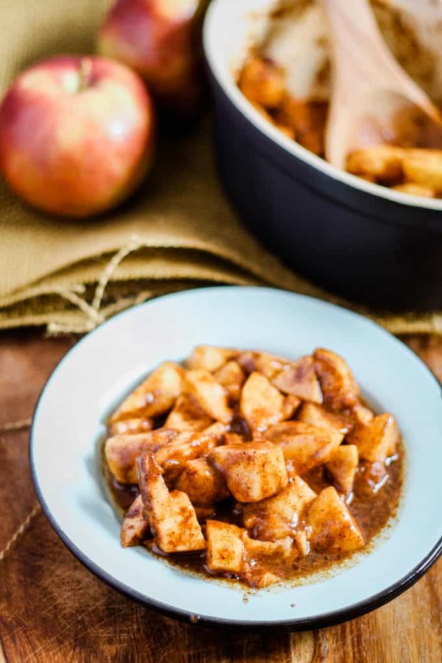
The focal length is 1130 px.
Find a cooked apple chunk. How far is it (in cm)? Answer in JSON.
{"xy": [168, 509], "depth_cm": 48.5}
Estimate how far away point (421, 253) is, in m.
0.603
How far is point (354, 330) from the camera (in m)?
0.599
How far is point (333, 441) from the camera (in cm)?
52.0
